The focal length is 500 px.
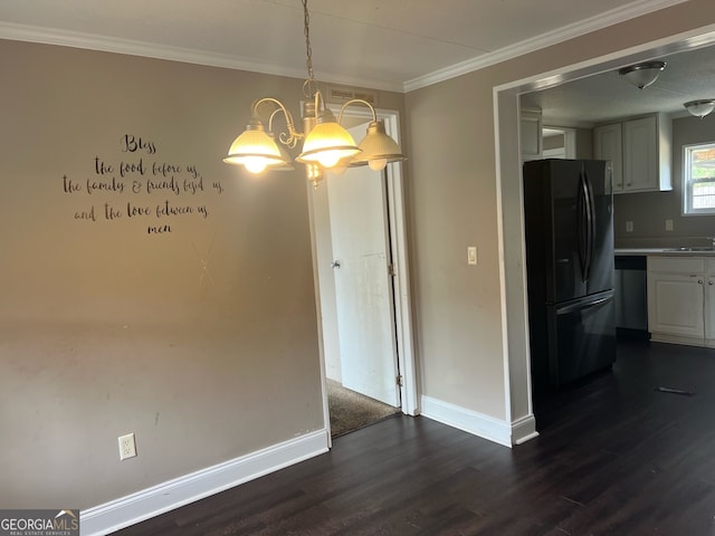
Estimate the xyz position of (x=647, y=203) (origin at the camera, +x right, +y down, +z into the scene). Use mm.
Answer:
(3210, -711, 5535)

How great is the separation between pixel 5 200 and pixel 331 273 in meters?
2.55

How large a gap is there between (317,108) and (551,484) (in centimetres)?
221

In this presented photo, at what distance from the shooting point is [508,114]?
2904mm

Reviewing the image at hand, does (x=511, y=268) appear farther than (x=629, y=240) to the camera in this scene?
No

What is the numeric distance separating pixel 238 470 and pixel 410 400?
1.32 m

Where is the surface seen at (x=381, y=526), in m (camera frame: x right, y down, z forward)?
(0.11, 1.19, 2.30)

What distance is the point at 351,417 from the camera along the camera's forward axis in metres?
3.59

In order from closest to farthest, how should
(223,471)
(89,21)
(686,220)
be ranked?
1. (89,21)
2. (223,471)
3. (686,220)

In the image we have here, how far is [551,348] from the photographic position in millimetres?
3711

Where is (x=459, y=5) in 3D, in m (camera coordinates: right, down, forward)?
(0.43, -1.11, 2.11)

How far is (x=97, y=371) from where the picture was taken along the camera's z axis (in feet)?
7.67

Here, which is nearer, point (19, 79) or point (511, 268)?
point (19, 79)

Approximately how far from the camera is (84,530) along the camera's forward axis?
7.64 feet

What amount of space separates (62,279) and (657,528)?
9.25ft

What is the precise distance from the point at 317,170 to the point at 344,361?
2.84m

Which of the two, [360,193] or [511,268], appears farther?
[360,193]

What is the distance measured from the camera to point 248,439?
280cm

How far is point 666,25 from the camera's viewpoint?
7.11 ft

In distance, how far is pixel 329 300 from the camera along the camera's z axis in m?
4.38

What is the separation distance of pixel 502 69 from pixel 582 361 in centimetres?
232

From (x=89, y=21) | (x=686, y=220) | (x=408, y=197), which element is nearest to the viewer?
(x=89, y=21)

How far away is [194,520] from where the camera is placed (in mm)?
2443
